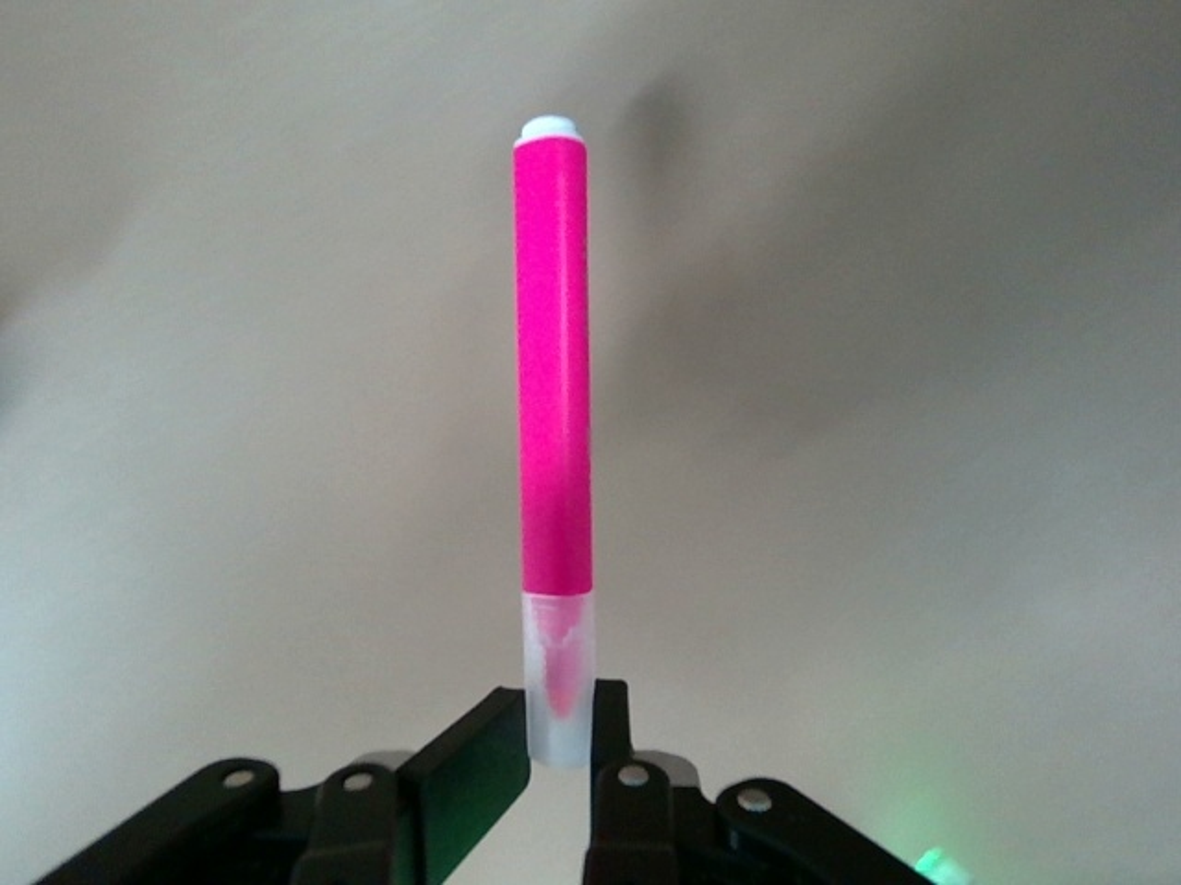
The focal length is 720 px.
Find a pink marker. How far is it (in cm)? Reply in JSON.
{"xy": [547, 152], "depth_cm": 13.2}
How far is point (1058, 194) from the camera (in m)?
0.195
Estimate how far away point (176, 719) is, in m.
0.374
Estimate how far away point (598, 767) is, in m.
0.122
